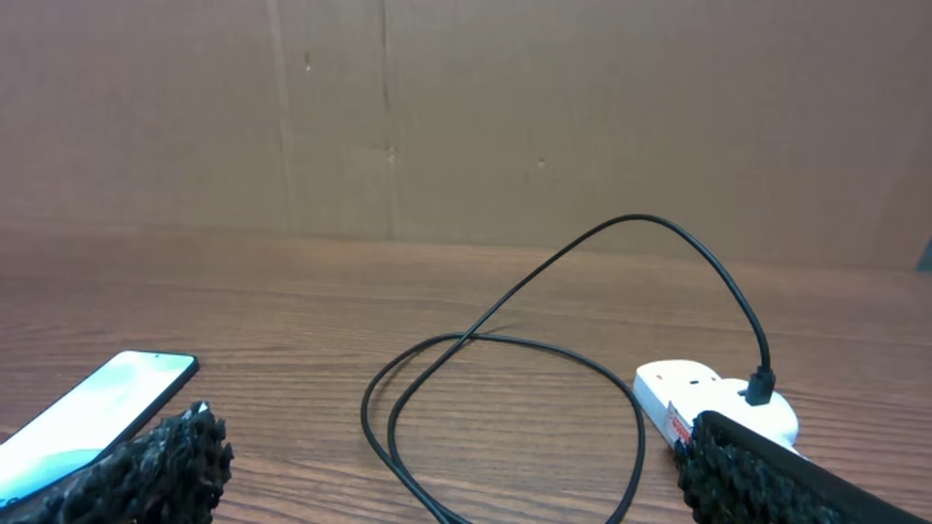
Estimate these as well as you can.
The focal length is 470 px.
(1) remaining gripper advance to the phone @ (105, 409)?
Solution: 7.6 in
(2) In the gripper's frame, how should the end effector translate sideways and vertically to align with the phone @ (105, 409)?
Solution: left by 10.4 in, down by 6.8 in
